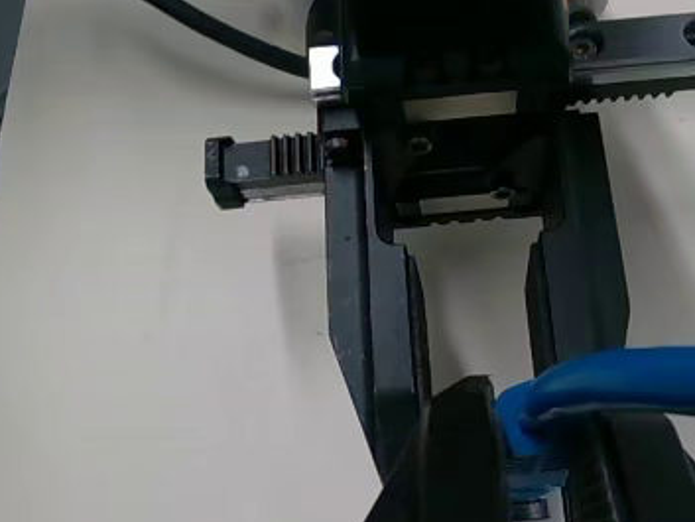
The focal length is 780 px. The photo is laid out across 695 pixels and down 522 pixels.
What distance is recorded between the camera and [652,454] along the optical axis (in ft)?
0.227

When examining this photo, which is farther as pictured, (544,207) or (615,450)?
(544,207)

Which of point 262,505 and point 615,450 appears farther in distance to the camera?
point 262,505

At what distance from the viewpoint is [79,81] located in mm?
239

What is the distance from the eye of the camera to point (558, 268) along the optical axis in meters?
0.124

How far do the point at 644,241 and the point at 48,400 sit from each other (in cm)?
14.4

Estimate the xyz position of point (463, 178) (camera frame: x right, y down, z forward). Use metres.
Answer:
(0.023, -0.016, 0.151)

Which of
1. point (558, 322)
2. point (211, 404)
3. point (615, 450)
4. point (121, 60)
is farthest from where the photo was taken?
point (121, 60)

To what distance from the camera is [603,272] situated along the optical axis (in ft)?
0.402

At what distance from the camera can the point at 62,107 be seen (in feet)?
0.772

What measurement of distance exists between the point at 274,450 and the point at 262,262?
0.048 meters

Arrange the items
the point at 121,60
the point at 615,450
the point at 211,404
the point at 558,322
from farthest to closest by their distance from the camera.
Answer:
the point at 121,60, the point at 211,404, the point at 558,322, the point at 615,450

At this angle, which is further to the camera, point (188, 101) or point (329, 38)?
point (188, 101)

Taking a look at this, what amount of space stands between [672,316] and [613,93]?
0.061 metres

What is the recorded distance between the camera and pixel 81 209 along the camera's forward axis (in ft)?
0.700

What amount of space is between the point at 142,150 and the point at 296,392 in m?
0.087

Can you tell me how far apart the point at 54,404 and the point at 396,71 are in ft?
0.365

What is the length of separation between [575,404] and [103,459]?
129mm

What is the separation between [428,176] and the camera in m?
0.150

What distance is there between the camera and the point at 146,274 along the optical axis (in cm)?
19.8

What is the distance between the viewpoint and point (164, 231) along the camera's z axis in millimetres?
205

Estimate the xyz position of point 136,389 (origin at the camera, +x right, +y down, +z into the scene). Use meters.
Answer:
(-0.047, 0.029, 0.181)

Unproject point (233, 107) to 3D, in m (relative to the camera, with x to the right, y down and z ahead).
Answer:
(-0.030, -0.042, 0.224)
